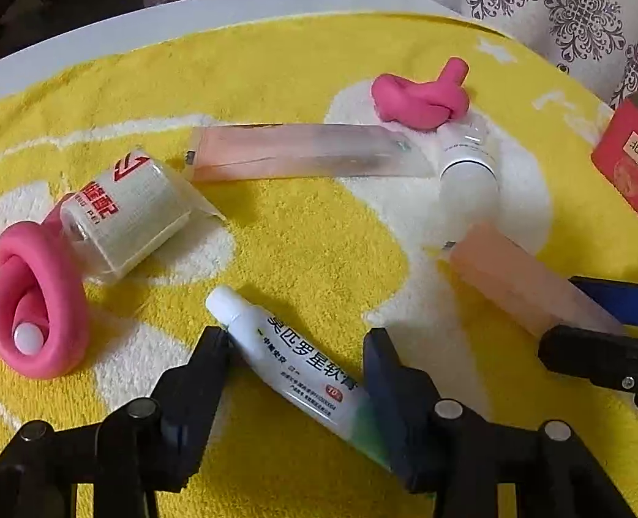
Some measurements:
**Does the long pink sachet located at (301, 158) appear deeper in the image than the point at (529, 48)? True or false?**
False

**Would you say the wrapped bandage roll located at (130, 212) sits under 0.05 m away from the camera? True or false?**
False

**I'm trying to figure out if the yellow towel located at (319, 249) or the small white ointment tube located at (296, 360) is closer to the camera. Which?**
The small white ointment tube

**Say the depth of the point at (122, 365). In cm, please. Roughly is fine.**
11 cm

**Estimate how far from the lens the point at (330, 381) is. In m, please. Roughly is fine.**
0.11 m

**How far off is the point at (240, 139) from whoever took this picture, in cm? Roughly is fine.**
18 cm

